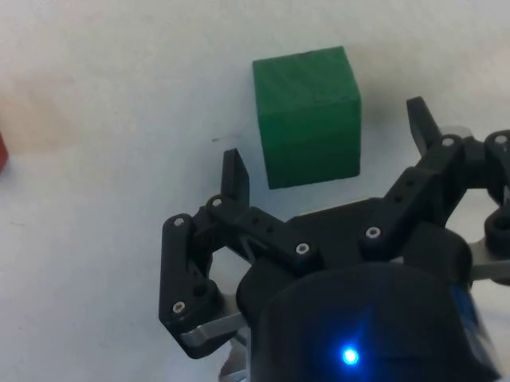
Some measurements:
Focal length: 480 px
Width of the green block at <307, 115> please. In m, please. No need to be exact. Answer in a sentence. Width-wise, the green block at <307, 115> comes in at 0.05 m.
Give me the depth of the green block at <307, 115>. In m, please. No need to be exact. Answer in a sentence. The camera is separated from the green block at <307, 115> by 0.22 m.
